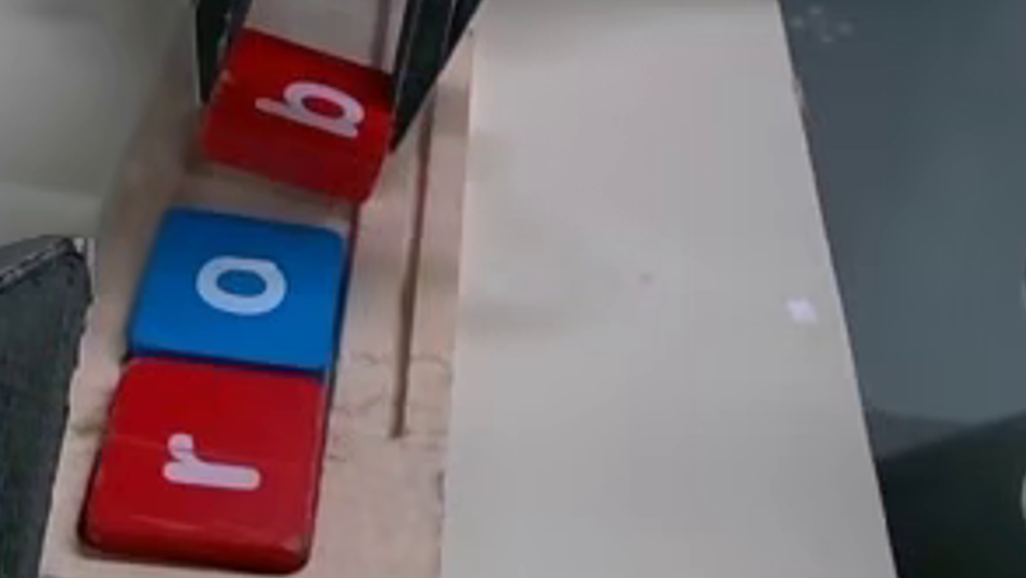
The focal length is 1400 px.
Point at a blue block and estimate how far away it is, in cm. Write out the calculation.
Location: (239, 289)
Opposite edges: (144, 278), (342, 301)
Apparent span = √((342 - 144)² + (301 - 278)²) = 199 px
True span ≈ 3.4 cm
Distance = focal length · true span / apparent span = 1400 · 3.4 / 199 = 23.9 cm
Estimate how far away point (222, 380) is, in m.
0.224
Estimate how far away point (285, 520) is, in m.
0.207
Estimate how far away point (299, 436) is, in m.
0.219
